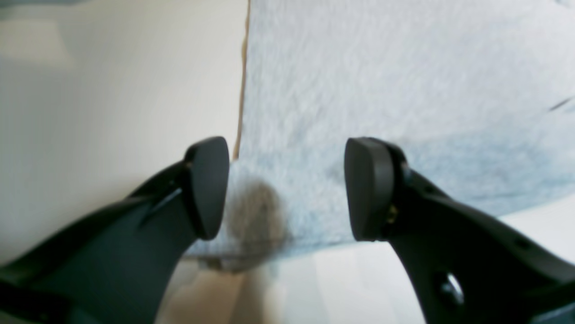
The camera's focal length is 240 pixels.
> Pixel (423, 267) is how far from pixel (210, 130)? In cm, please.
Approximately 17.9 centimeters.
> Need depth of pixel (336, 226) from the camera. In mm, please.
The camera is 167 millimeters from pixel (336, 226).
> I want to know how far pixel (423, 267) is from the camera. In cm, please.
It's roughly 7.5 centimeters from the lens.
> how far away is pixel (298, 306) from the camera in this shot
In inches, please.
It's roughly 5.7 inches from the lens.
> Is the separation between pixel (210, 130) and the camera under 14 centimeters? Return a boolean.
false
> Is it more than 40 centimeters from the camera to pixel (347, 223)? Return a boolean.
false
